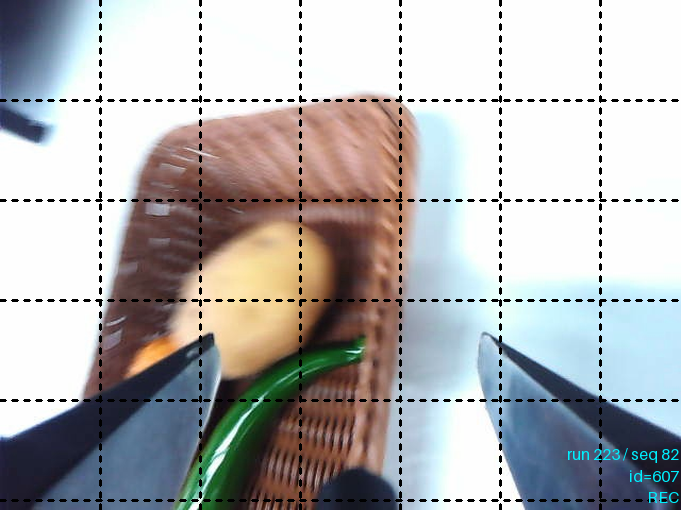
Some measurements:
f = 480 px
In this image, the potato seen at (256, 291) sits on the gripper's left.
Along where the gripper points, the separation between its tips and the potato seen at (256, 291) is 10.1 centimetres.
